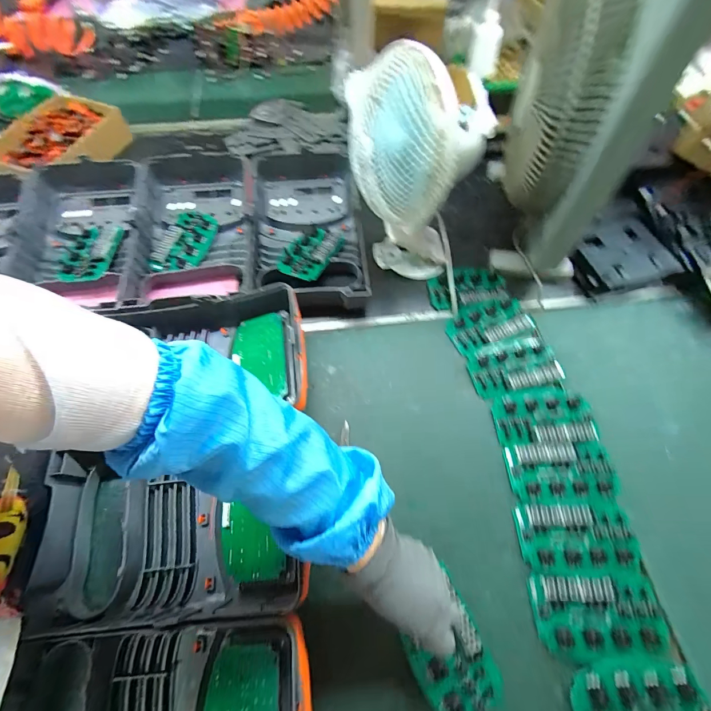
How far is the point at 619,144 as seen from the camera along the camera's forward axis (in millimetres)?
444

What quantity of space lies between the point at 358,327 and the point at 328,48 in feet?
3.342

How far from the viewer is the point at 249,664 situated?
34.5 cm

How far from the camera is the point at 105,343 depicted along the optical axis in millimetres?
199

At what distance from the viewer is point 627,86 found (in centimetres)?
39.7

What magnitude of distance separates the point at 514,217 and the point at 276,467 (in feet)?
2.264

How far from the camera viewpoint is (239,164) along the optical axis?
66.3 centimetres

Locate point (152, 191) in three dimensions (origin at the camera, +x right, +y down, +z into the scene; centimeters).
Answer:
(-39.3, -31.5, 65.0)

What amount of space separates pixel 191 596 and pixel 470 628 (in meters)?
0.325

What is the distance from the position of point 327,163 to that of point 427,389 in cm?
48.7

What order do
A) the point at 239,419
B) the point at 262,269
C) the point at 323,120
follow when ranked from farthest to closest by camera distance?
1. the point at 323,120
2. the point at 262,269
3. the point at 239,419

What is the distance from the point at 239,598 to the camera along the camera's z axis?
38.5 cm

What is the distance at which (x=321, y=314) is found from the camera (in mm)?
614

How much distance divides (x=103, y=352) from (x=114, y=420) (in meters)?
0.040

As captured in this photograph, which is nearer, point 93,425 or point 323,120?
point 93,425

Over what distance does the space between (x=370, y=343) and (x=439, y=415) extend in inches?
6.55

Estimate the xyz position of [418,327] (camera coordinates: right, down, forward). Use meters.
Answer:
(0.110, -0.048, 0.597)

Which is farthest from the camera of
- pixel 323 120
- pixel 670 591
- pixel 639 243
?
pixel 323 120

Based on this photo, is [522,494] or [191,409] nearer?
[191,409]

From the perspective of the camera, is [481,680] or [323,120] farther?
[323,120]

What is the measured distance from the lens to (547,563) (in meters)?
0.424

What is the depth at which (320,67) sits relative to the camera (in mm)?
1041

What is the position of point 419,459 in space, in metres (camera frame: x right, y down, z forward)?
(0.095, 0.154, 0.504)
